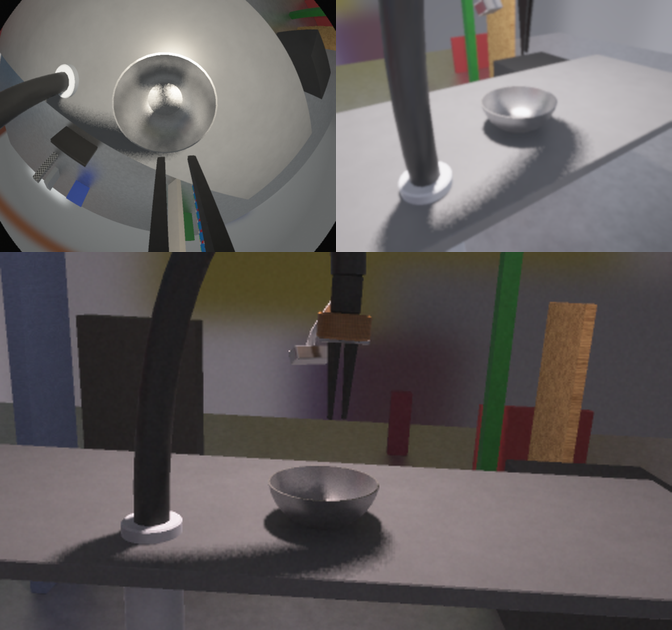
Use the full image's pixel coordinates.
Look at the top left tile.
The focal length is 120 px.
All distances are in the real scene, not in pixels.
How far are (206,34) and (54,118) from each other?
1.957m

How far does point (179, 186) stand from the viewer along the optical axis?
1.484 metres

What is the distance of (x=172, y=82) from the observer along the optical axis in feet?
0.767

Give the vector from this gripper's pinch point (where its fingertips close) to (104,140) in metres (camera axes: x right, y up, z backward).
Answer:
(-0.189, -0.012, -0.202)

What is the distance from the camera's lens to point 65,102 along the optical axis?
251 millimetres

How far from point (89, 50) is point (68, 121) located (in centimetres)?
149.9

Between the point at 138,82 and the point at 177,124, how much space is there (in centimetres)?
12.2

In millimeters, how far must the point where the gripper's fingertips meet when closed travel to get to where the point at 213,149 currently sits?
248

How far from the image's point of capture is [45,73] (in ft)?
0.668

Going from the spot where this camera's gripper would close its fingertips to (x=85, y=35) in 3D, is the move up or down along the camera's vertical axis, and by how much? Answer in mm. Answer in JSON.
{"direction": "up", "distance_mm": 241}

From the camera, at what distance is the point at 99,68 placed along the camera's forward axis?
21.9 centimetres

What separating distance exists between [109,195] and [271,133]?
2.640 meters

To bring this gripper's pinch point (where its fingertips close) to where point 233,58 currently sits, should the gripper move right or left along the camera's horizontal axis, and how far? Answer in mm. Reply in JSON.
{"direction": "right", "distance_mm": 137}

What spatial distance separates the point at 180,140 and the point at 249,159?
0.957 feet

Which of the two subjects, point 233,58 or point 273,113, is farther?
point 273,113

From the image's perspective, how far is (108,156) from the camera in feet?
4.680

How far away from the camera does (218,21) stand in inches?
6.68

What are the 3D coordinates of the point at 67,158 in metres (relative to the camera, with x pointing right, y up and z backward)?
(-1.730, -0.567, -1.513)

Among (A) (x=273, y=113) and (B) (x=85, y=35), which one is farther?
(A) (x=273, y=113)

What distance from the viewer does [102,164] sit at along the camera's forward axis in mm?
1511

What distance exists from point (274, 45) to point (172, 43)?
277mm

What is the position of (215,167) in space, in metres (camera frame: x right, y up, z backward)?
(0.154, -0.134, -0.353)

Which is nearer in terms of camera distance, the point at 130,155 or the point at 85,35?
the point at 85,35

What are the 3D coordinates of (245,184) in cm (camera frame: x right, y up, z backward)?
(35.4, -27.0, -42.2)

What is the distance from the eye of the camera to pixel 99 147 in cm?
136.2
